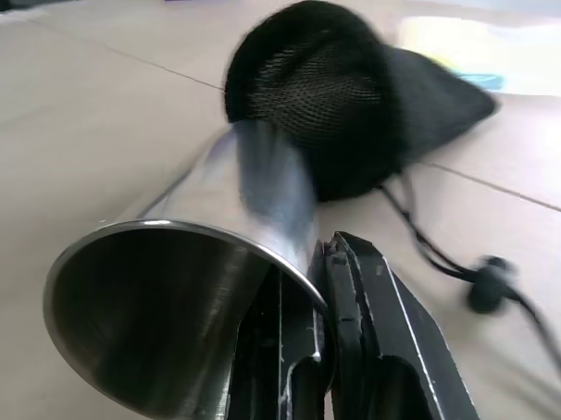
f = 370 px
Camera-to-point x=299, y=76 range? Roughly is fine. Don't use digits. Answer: sixteen centimetres
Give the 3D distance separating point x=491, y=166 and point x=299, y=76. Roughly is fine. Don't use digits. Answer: fourteen centimetres
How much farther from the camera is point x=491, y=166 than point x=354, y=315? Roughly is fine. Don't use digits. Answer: fifteen centimetres
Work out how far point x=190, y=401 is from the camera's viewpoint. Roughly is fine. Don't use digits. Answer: nine centimetres
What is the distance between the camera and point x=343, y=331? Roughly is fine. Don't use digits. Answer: six centimetres
